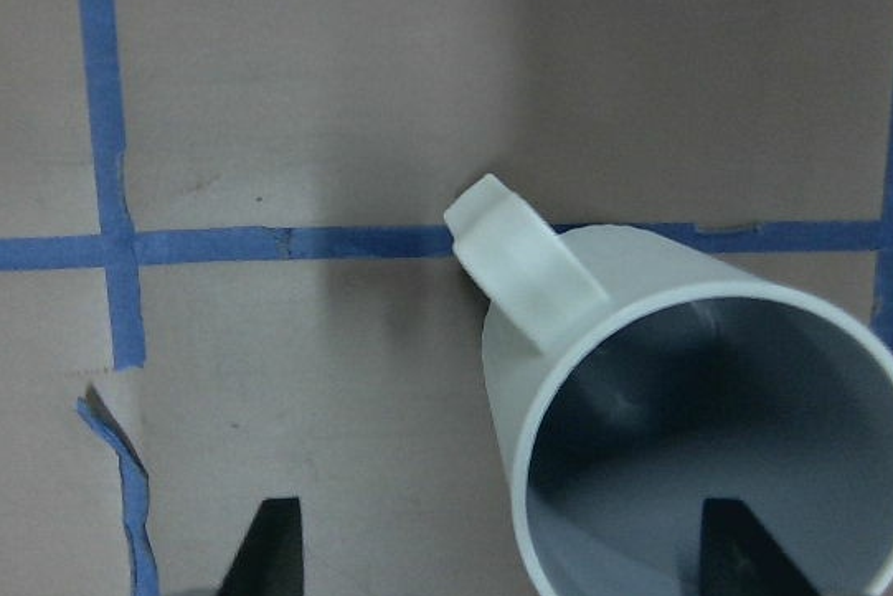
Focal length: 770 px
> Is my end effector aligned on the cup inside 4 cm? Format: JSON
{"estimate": false}
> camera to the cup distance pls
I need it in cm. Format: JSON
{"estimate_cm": 24.3}
